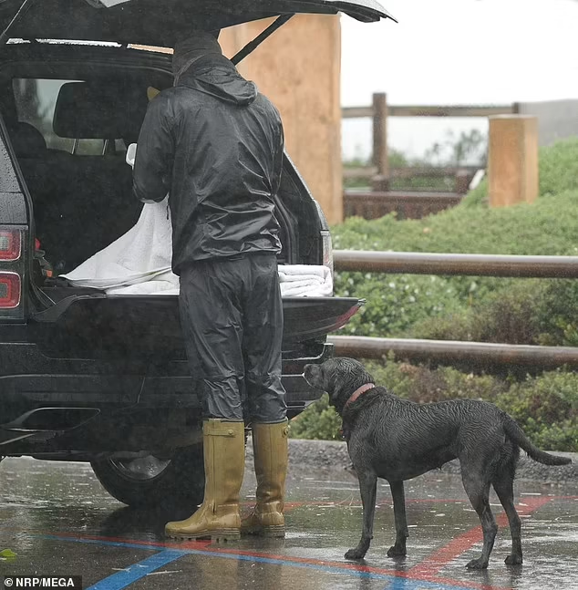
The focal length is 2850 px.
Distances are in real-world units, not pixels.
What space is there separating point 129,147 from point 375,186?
2477cm

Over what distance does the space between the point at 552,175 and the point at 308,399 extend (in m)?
19.2

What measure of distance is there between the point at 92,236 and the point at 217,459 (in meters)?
2.86

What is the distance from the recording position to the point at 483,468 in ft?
36.2

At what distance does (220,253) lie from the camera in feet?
38.9

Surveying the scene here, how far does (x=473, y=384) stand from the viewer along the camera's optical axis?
690 inches

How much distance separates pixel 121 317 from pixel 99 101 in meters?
3.08

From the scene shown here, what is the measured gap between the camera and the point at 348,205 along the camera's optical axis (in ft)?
116

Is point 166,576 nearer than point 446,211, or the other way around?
point 166,576

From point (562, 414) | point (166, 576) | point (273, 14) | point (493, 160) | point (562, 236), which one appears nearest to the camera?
point (166, 576)

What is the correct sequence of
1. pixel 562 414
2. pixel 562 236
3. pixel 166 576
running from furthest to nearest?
pixel 562 236, pixel 562 414, pixel 166 576

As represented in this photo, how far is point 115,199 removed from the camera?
14.5 meters

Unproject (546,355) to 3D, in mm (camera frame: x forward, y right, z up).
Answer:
(17141, 1549, -362)

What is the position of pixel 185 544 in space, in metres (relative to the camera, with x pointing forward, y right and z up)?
(12.05, -0.44, -1.06)

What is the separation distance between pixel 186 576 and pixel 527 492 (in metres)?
5.09

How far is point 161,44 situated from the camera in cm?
1415

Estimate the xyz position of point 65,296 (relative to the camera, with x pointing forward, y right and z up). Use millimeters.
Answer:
(12383, -973, -8)

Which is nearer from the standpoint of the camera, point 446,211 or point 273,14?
point 273,14

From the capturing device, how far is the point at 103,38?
14242 millimetres

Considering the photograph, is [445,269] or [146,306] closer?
[146,306]

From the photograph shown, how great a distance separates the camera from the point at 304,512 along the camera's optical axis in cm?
1400

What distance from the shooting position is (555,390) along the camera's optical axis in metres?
17.1

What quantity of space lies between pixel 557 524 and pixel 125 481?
7.41 feet
